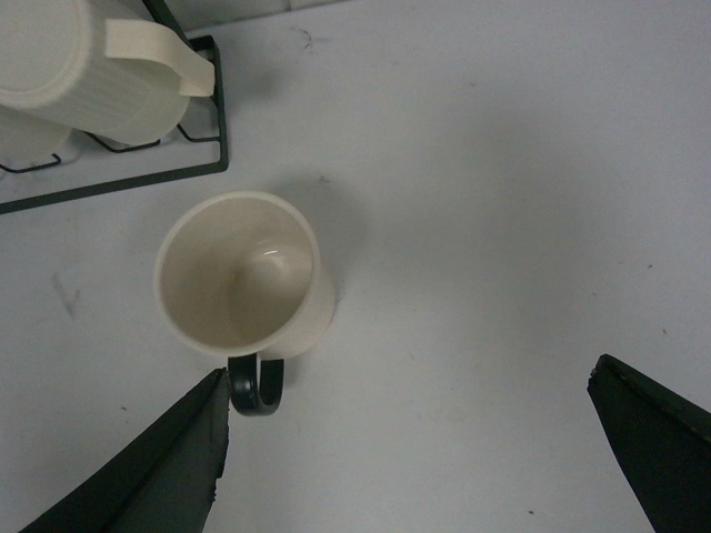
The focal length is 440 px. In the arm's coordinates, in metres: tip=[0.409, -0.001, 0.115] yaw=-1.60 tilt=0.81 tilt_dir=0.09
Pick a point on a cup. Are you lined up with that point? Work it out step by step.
Cup: pixel (90, 67)
Spot straight below the gripper: (400, 390)
Error right in the picture ≈ -0.142 m
Error up in the picture ≈ 0.141 m
Picture right, in the arm's axes = (cos(yaw), sin(yaw)) = (cos(-1.60), sin(-1.60)) = (-0.029, -1.000)
Picture up, in the arm's axes = (-sin(yaw), cos(yaw)) = (1.000, -0.029)
Move = error right × picture right + error up × picture up = -0.142 × (-0.029, -1.000) + 0.141 × (1.000, -0.029) = (0.145, 0.138) m
Target = tip + move = (0.409, -0.001) + (0.145, 0.138) = (0.554, 0.137) m
Distance to move = √(0.145² + 0.138²) = 0.200 m
Lined up (within 0.02 m)? 0.200 ≥ 0.02, so no
